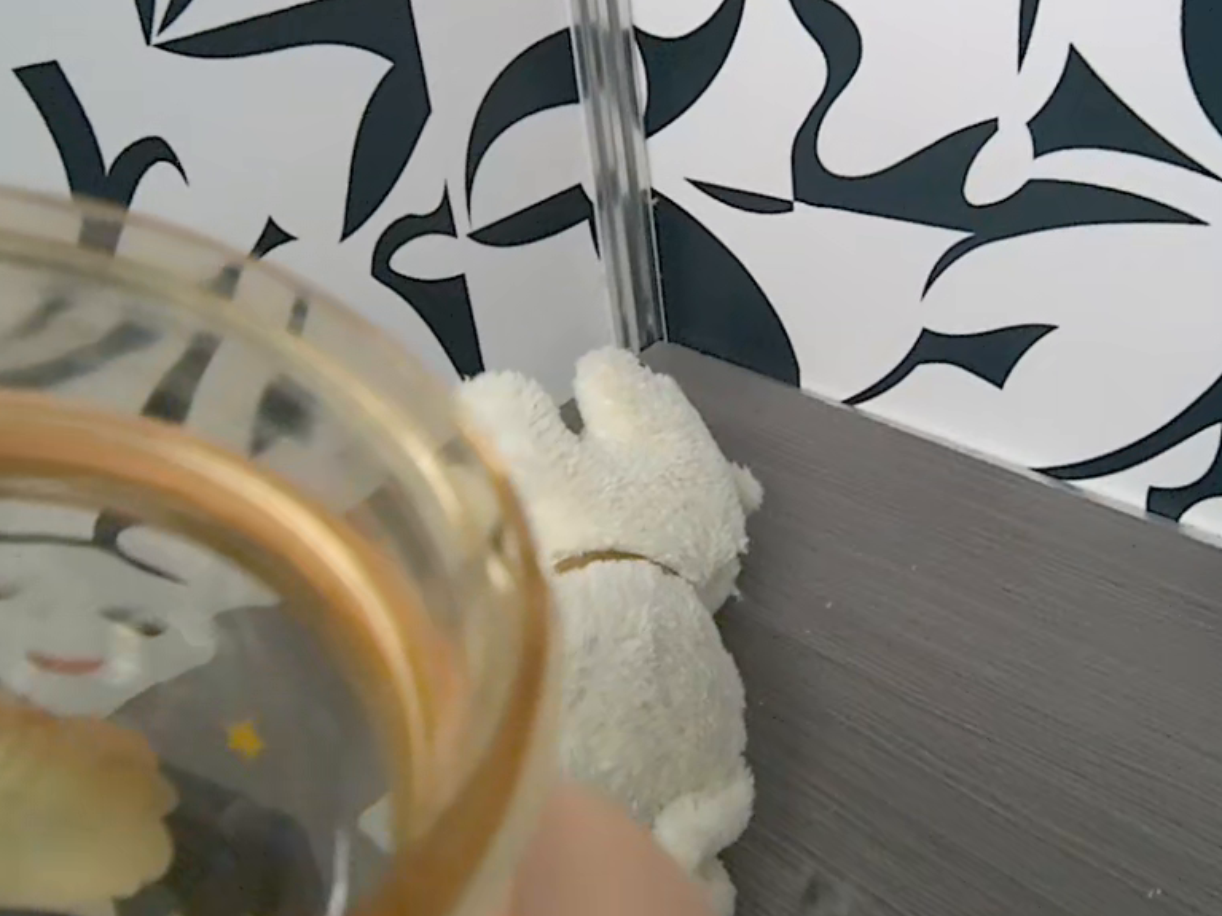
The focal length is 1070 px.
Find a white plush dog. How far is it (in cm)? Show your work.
Position in the image: (639, 504)
Edges: (585, 359), (724, 845)
Size in pixels = sqrt((724 - 585)^2 + (845 - 359)^2) = 505 px
Real size ≈ 24.2 cm
Distance from the camera = focal length * real size / size in pixels = 1070 * 24.2 / 505 = 51.3 cm
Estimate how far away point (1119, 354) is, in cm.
63.0
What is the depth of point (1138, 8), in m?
0.556
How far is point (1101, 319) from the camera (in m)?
0.631
